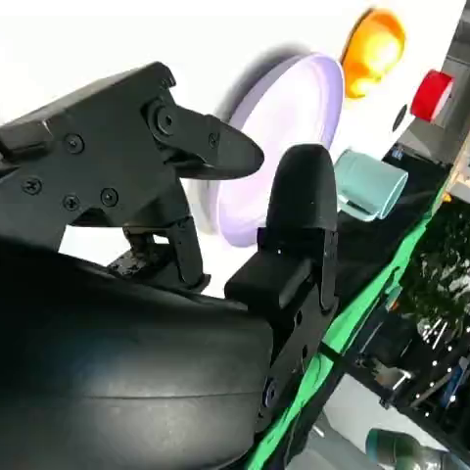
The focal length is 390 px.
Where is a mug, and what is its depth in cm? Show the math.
Position in the image: (369, 185)
Endpoints: (352, 215), (376, 159)
Apparent span = √((376 - 352)² + (215 - 159)²) = 61 px
Actual span ≈ 8.8 cm
Distance from the camera = focal length · actual span / apparent span = 390 · 8.8 / 61 = 56.3 cm
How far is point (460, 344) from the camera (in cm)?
392.8
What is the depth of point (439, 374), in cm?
390.9
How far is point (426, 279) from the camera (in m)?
3.700
